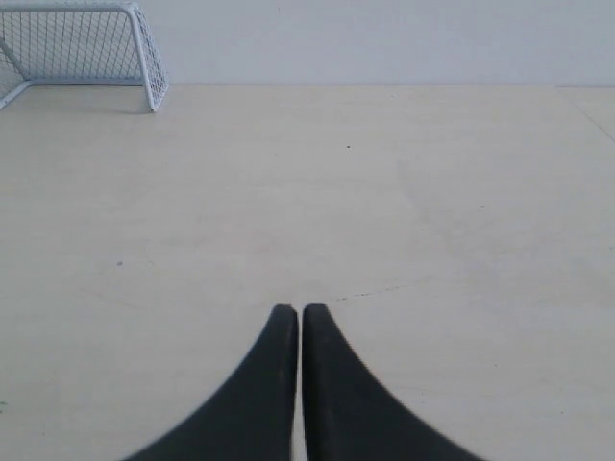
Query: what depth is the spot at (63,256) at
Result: 38.3 cm, roughly.
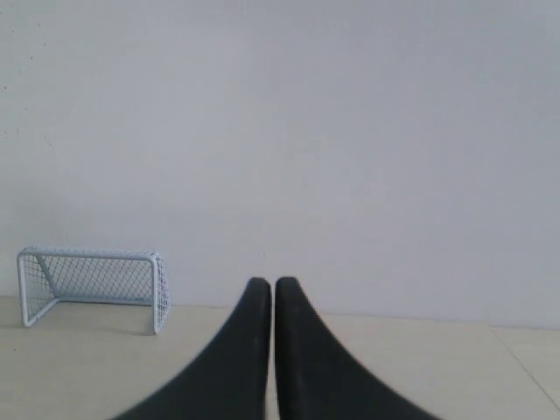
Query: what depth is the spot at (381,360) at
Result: 61.2 cm, roughly.
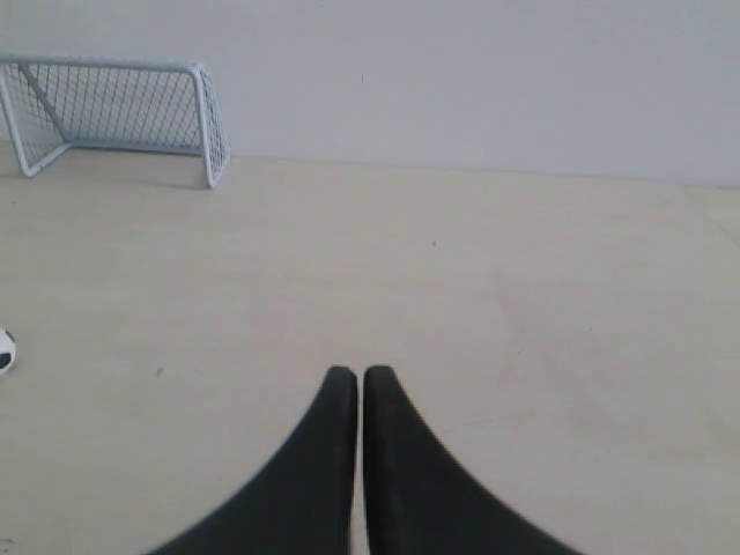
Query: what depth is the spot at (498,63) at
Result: 60.0 cm, roughly.
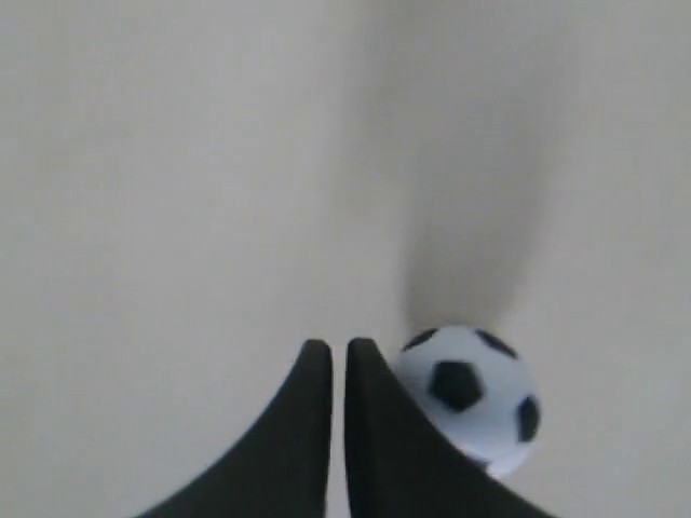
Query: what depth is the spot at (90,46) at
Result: 12.5 cm, roughly.
